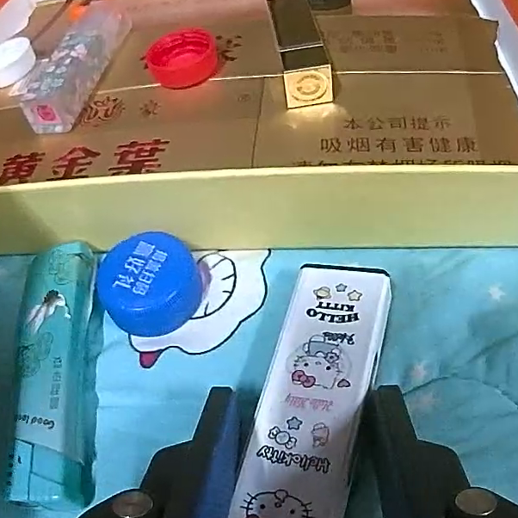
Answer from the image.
Question: whats closer to the camera the blue cap located at column 148, row 275 or the white Hello Kitty tin located at column 286, row 512
Answer: the white Hello Kitty tin

Question: How wide must the gripper open to fit around the blue cap located at column 148, row 275?
Answer: roughly 2.9 cm

